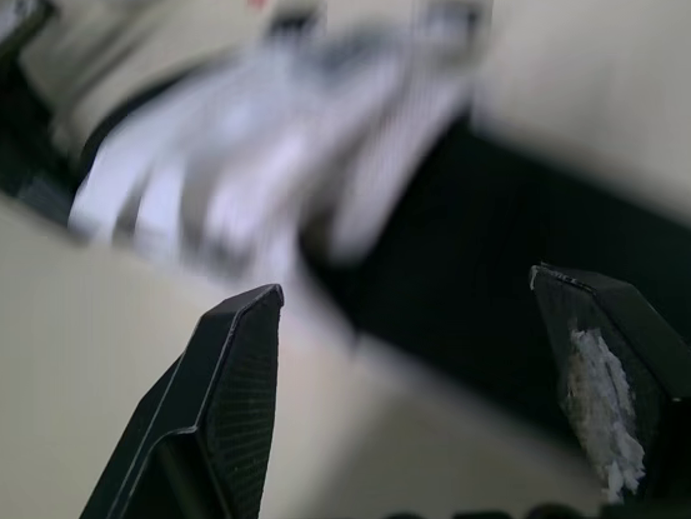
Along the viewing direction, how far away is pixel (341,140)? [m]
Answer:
0.163 m.
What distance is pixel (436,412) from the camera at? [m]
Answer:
0.137 m.
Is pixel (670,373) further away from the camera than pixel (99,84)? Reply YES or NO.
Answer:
NO.
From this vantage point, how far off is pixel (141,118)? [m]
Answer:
0.178 m.
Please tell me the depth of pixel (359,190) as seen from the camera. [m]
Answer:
0.163 m.
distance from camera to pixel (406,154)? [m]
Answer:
0.166 m.
